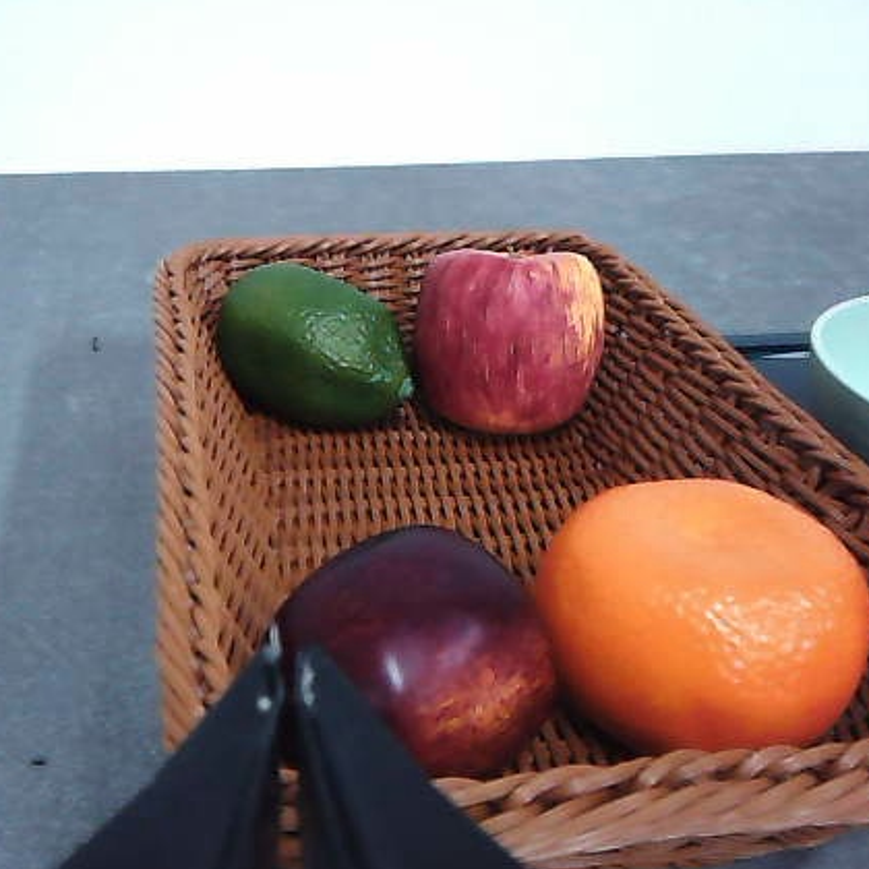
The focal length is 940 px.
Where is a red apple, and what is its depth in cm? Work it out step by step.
Position in the image: (510, 338)
Edge pixels: (414, 338), (603, 346)
Apparent size = sqrt((603 - 414)**2 + (346 - 338)**2) = 189 px
Actual size ~ 6.8 cm
Depth = focal length * actual size / apparent size = 940 * 6.8 / 189 = 33.8 cm
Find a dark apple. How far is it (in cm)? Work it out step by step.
Position in the image: (427, 646)
Edge pixels: (340, 553), (535, 733)
Apparent size = sqrt((535 - 340)**2 + (733 - 553)**2) = 265 px
Actual size ~ 5.8 cm
Depth = focal length * actual size / apparent size = 940 * 5.8 / 265 = 20.6 cm
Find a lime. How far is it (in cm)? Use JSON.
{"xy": [313, 342], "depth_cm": 34.4}
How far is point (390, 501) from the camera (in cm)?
33.4
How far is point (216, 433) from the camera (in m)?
0.298
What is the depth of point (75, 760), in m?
0.252
